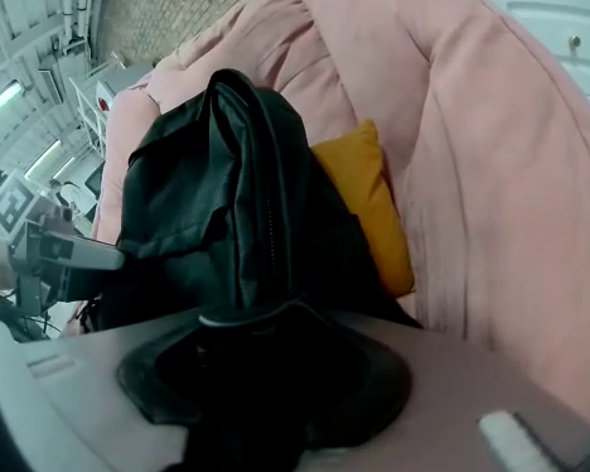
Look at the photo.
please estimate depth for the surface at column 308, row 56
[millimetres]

The camera is 211 millimetres from the surface at column 308, row 56.

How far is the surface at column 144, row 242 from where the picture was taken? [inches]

It's about 5.7 inches away.

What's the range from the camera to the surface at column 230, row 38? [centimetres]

Approximately 19.5 centimetres.

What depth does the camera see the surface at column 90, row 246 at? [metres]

The surface at column 90, row 246 sits about 0.128 metres away.

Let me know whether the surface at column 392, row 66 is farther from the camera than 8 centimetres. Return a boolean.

True

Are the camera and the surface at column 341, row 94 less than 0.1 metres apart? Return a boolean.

False

